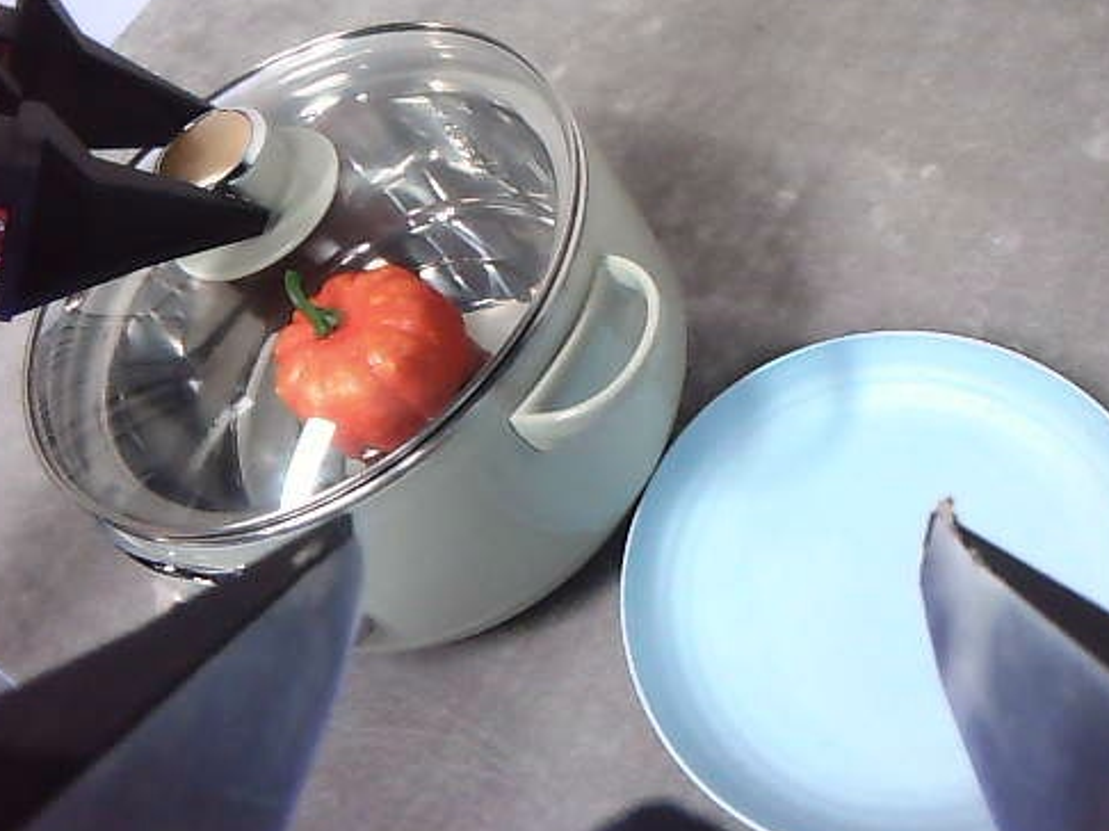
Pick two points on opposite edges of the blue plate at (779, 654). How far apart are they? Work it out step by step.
True size: about 19.7 cm
Opposite edges: (708, 790), (1069, 385)
Size in pixels = sqrt((1069 - 708)^2 + (790 - 385)^2) = 543 px
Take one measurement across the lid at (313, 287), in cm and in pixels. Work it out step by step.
True size: about 22.8 cm
Opposite edges: (121, 525), (506, 50)
Size in pixels = sqrt((506 - 121)^2 + (525 - 50)^2) = 611 px
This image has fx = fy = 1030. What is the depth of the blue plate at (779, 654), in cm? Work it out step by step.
Depth = focal length * true size / size in pixels = 1030 * 19.7 / 543 = 37.4 cm
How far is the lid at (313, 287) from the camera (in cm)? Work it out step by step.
Depth = focal length * true size / size in pixels = 1030 * 22.8 / 611 = 38.4 cm
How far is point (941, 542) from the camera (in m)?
0.12
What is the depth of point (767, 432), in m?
0.43
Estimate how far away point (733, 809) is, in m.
0.35
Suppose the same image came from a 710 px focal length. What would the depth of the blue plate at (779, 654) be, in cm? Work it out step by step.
Depth = focal length * true size / size in pixels = 710 * 19.7 / 543 = 25.8 cm
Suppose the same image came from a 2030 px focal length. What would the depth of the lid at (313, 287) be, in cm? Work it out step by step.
Depth = focal length * true size / size in pixels = 2030 * 22.8 / 611 = 75.8 cm
